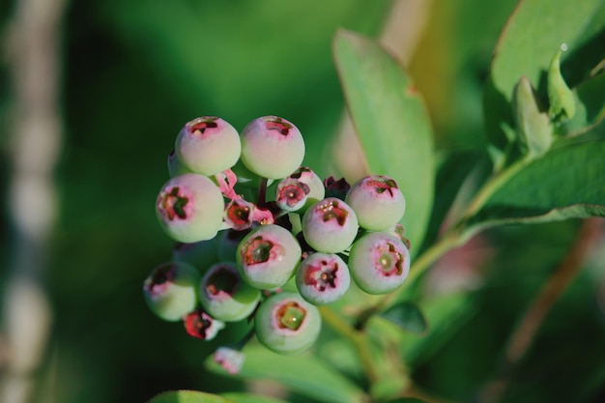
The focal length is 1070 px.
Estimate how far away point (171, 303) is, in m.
0.15
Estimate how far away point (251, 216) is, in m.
0.14
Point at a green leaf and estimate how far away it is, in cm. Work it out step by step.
Pixel: (388, 123)
Opposite edges: (352, 32), (423, 237)
Size in pixels = √((423 − 352)² + (237 − 32)²) = 217 px
True size ≈ 3.5 cm
Distance = focal length × true size / size in pixels = 1070 × 3.5 / 217 = 17.3 cm
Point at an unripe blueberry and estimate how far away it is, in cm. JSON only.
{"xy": [189, 208], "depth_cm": 13.8}
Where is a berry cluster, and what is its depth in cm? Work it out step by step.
Pixel: (268, 236)
Opposite edges: (158, 218), (409, 255)
Size in pixels = √((409 − 158)² + (255 − 218)²) = 254 px
True size ≈ 3.4 cm
Distance = focal length × true size / size in pixels = 1070 × 3.4 / 254 = 14.3 cm
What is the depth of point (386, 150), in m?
0.17
